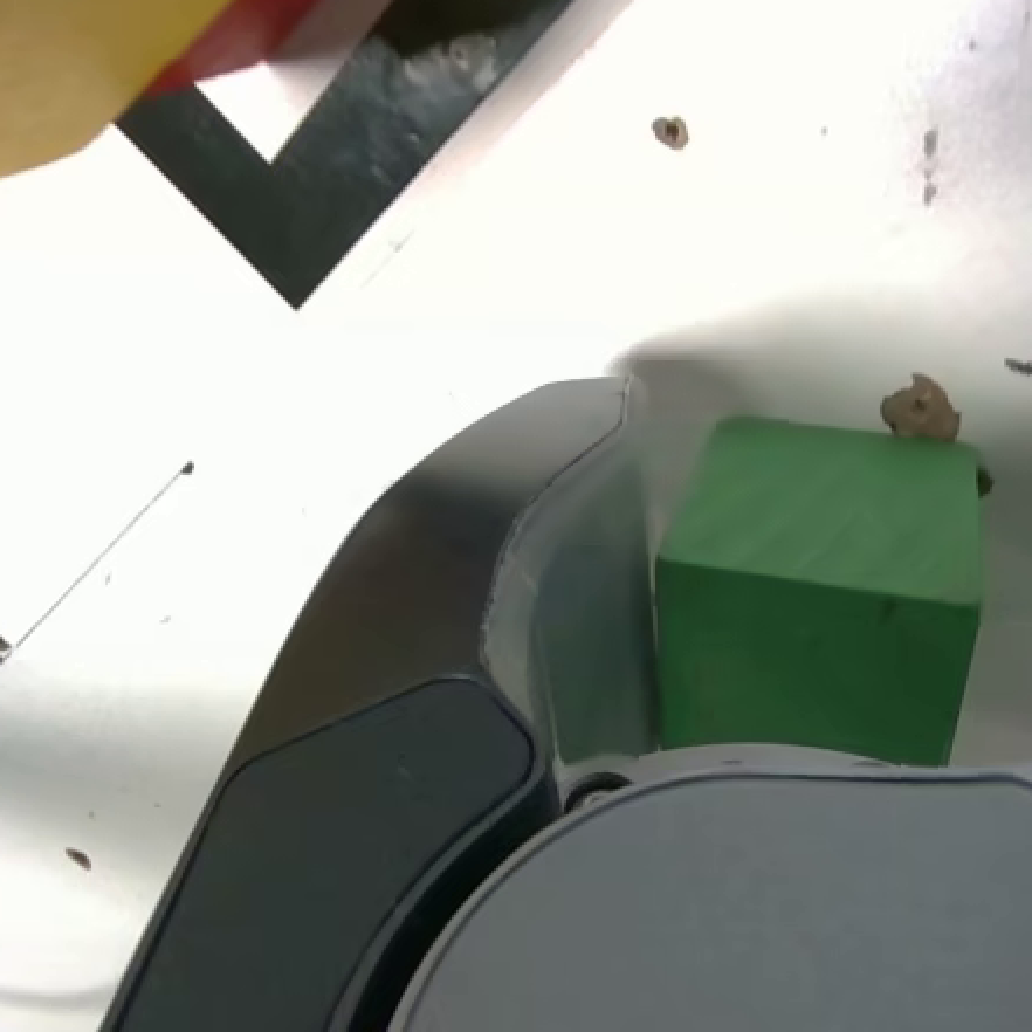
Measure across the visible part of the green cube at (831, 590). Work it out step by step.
Real size ~ 4.0 cm
Edge pixels: (655, 579), (982, 600)
Size in the image = sqrt((982 - 655)**2 + (600 - 579)**2) = 328 px
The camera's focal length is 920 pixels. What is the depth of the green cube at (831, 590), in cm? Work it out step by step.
Depth = focal length * real size / size in the image = 920 * 4.0 / 328 = 11.2 cm
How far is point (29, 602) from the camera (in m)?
0.235
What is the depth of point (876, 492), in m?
0.128
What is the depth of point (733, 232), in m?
0.133
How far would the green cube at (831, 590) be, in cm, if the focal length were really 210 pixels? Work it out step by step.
Depth = focal length * real size / size in the image = 210 * 4.0 / 328 = 2.6 cm
